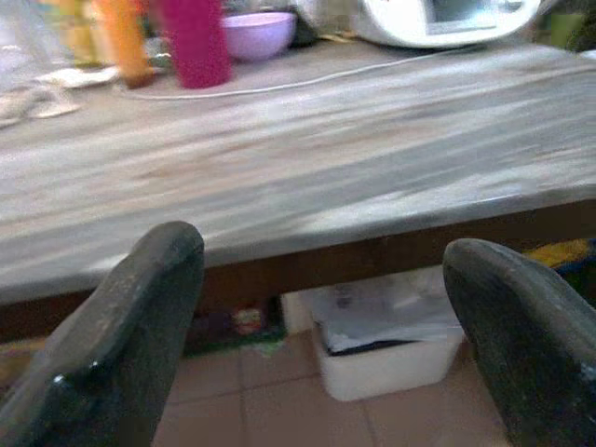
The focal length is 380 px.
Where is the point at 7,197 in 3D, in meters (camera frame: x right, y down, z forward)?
(-0.239, -0.020, 0.305)

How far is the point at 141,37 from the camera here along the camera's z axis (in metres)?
0.548

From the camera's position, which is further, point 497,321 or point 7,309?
point 7,309

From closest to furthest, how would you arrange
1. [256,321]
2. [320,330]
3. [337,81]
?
[337,81]
[320,330]
[256,321]

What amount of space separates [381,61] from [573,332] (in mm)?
532

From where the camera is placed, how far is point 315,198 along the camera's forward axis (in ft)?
0.866

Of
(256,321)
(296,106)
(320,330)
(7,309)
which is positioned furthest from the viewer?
(256,321)

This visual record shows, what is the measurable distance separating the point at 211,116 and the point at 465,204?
0.928ft

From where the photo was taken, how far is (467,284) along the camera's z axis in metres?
0.091

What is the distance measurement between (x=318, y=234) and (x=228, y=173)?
10.4 centimetres

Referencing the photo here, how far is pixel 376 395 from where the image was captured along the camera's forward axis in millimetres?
878

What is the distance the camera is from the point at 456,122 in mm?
344

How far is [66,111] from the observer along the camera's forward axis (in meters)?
0.476

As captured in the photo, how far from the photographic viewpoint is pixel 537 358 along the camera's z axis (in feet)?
0.217

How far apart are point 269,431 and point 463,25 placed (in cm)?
86.4

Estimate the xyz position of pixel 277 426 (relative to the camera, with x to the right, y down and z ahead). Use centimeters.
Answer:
(-5.8, 45.7, 84.6)

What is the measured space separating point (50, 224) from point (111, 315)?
254mm

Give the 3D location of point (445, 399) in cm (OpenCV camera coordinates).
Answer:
(32.6, 40.5, 86.3)

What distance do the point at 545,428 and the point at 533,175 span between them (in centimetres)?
24.2

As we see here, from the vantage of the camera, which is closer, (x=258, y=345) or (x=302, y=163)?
(x=302, y=163)

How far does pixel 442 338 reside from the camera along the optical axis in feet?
2.426

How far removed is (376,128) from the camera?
350mm

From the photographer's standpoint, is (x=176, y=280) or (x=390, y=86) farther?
(x=390, y=86)
